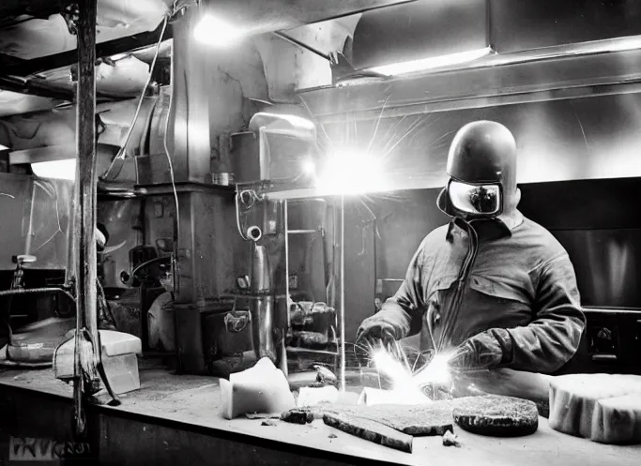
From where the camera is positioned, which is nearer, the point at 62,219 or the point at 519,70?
the point at 519,70

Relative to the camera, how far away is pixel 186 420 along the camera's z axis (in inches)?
113

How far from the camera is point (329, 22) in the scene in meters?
5.38

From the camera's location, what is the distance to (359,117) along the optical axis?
4.84m

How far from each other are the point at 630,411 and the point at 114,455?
8.76ft

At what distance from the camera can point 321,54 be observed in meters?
5.37

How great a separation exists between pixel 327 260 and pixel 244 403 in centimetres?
182

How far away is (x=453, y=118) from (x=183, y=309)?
8.35ft

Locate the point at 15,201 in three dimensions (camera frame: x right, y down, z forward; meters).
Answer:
(-3.01, -0.31, 5.50)

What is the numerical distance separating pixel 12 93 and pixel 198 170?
9.86ft

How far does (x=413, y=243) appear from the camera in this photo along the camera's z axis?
4390mm

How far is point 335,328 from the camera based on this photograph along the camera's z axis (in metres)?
4.45

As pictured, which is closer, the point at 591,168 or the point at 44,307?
the point at 591,168

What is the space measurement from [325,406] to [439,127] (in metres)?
2.51

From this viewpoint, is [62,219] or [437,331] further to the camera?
[62,219]

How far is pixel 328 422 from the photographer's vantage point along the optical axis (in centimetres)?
270

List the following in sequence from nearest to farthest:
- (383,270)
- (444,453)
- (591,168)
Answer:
(444,453)
(591,168)
(383,270)

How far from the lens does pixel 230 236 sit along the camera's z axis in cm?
445

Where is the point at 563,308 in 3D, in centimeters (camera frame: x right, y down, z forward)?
(134, 42, 308)

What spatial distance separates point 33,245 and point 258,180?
9.18 feet

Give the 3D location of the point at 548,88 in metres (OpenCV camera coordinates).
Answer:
(1.59, -1.01, 3.91)

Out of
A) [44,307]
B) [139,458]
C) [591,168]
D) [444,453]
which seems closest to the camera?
[444,453]

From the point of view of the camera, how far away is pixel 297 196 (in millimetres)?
4053
